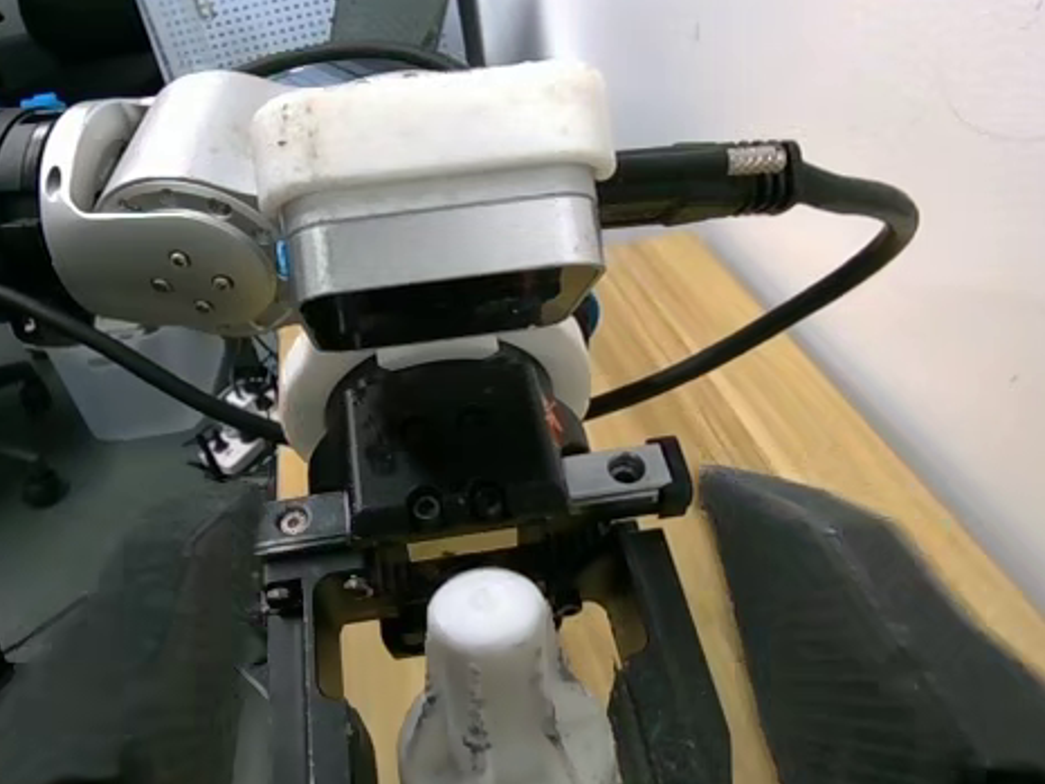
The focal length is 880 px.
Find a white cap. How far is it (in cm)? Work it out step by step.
Pixel: (509, 746)
Edge pixels: (401, 764), (613, 738)
Apparent size = √((613 − 401)² + (764 − 738)²) = 214 px
Physical size ≈ 2.5 cm
Depth = focal length × physical size / apparent size = 880 × 2.5 / 214 = 10.3 cm
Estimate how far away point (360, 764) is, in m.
0.133
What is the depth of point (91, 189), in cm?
22.1
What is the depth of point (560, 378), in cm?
17.0
